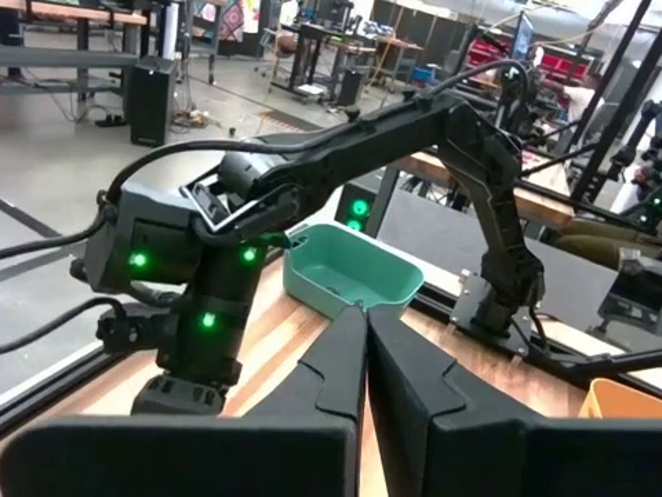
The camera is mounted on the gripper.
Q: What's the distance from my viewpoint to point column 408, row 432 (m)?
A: Maybe 0.068 meters.
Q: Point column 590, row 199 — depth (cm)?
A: 186.6 centimeters, roughly.
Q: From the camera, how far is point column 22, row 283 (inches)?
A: Around 70.5 inches.
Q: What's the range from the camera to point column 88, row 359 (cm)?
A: It's about 46.8 centimeters away.
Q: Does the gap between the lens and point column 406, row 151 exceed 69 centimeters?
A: Nope.
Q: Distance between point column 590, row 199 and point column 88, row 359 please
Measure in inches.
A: Roughly 77.5 inches in a straight line.
